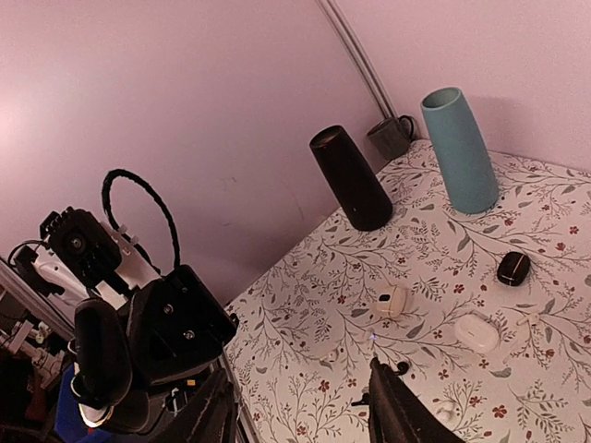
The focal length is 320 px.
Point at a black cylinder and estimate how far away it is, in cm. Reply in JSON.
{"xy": [362, 197], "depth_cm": 59.2}
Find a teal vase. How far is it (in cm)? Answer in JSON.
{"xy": [454, 133], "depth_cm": 41.7}
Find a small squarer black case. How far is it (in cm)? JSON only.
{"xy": [515, 263], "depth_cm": 36.5}
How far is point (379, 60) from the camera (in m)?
0.70
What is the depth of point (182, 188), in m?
0.67
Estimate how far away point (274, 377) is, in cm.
48.8
